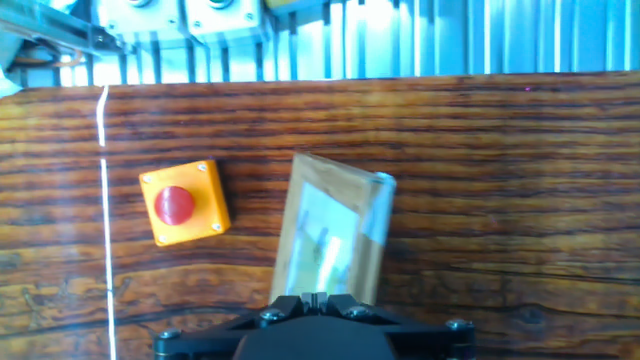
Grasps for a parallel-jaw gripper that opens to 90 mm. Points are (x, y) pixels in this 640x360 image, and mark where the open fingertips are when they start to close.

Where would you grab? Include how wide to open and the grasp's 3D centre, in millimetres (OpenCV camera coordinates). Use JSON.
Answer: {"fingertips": [[143, 212], [227, 192]], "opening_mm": 89, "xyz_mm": [-142, 27, 467]}

